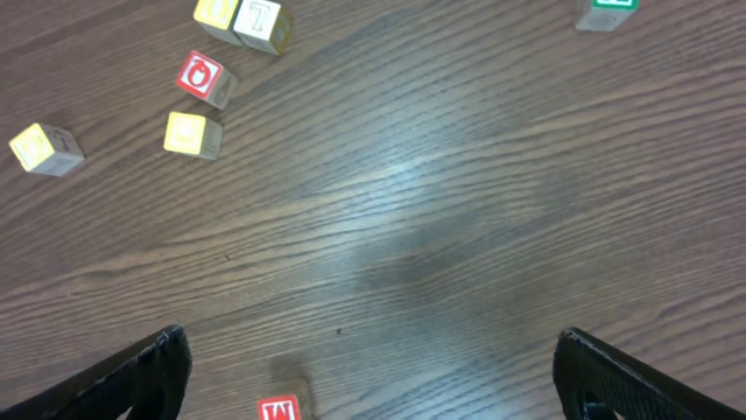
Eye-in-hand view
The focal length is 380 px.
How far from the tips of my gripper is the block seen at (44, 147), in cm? 34.2 centimeters
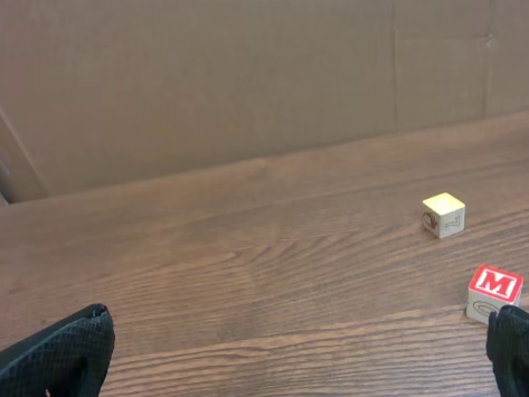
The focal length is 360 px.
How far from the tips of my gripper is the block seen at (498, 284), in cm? 22.7 centimeters
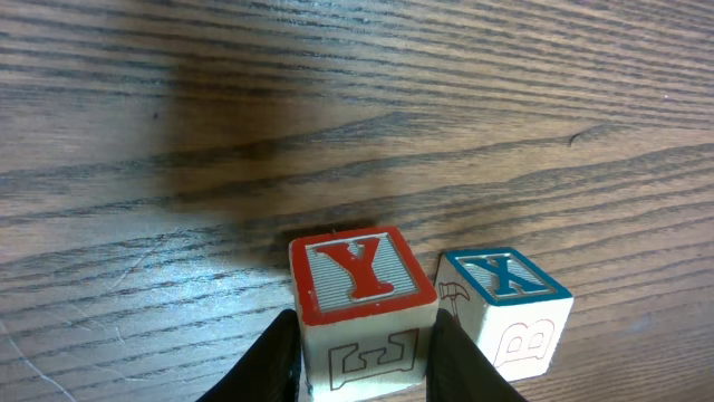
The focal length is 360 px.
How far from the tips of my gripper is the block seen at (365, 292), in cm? 1.8 centimeters
